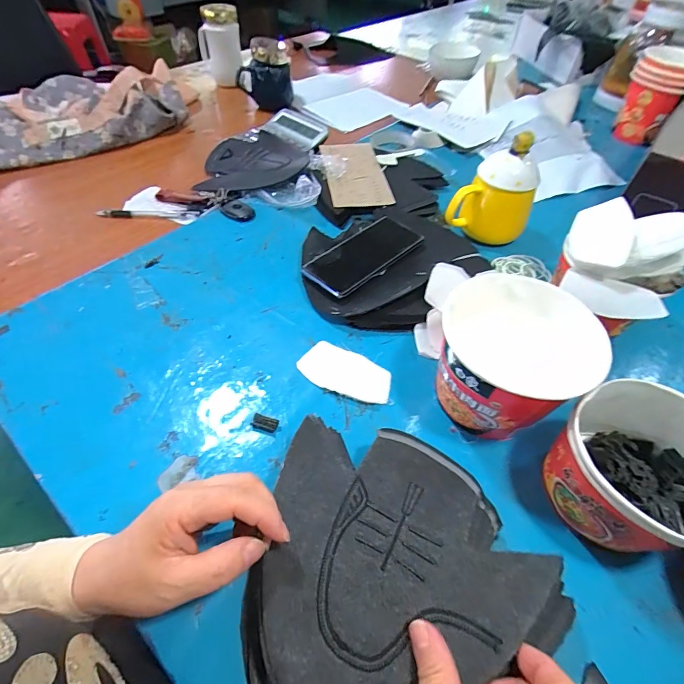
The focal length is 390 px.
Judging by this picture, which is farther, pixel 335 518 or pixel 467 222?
pixel 467 222

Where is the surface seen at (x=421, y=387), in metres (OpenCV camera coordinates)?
(0.084, 0.048, 0.408)

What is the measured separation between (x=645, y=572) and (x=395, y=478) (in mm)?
212

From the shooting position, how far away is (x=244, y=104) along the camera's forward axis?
84.3 centimetres

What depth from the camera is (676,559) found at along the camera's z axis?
311mm

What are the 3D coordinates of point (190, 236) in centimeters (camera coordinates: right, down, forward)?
(-21.7, -15.1, 55.3)

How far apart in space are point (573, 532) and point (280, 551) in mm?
239

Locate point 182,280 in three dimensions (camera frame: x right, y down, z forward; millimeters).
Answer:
(-207, -79, 501)

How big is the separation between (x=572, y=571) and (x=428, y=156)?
2.107 ft

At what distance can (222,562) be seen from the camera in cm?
23.0

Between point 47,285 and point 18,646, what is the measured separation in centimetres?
45.0

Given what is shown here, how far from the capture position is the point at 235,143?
691 mm

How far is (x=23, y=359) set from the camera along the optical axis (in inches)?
16.27

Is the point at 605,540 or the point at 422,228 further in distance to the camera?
the point at 422,228

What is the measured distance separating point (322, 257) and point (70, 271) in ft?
1.118

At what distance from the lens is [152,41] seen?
2.129 m

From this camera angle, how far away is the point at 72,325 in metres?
0.446

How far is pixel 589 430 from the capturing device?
14.01 inches

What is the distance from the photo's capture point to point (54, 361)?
41.6 cm

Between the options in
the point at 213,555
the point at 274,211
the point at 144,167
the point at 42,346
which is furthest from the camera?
the point at 144,167

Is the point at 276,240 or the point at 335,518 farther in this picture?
the point at 276,240

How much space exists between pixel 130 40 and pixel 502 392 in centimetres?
286.5

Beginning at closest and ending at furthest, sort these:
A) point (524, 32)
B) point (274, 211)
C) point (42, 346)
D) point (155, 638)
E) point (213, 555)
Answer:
1. point (213, 555)
2. point (155, 638)
3. point (42, 346)
4. point (274, 211)
5. point (524, 32)
